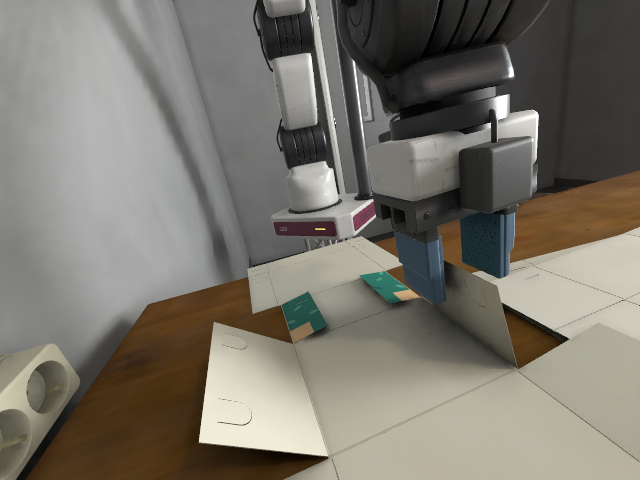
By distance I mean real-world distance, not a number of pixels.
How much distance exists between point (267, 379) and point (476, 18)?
9.60 inches

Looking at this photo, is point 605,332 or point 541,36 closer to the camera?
point 605,332

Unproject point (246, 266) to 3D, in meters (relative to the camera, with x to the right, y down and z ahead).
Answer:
(-0.563, 0.203, 2.091)

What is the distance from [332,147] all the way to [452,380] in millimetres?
2228

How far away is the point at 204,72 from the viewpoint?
78.47 inches

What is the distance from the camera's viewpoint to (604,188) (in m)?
0.48

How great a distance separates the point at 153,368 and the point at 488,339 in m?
0.29

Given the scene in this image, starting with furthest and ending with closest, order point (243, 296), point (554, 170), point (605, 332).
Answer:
point (554, 170), point (243, 296), point (605, 332)

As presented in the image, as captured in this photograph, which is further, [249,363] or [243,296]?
[243,296]

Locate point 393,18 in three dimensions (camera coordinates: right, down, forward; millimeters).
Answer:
(35, -104, 129)

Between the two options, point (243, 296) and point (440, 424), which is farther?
point (243, 296)

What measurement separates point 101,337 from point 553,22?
3882mm

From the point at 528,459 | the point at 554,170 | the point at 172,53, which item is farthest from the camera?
the point at 554,170

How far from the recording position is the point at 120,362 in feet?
0.90

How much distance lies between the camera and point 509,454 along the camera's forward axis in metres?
0.14

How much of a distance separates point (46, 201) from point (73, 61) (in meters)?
0.30

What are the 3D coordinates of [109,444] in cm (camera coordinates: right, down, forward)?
(-14.7, 14.3, 19.1)

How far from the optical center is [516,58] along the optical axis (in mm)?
2525

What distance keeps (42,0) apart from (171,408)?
24.25 inches

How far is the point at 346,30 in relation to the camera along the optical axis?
15.2 cm

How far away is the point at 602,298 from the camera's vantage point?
22.5 cm

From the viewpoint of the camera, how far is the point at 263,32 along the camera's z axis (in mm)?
702

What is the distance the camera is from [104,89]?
539 millimetres
